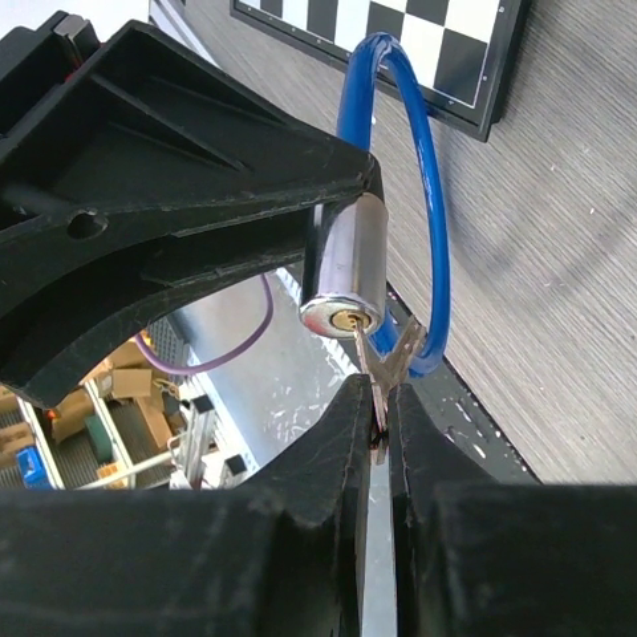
- Give me the longest visible dimension of the chrome cylinder. I need it in centimetres. Just the number.
= 4.0
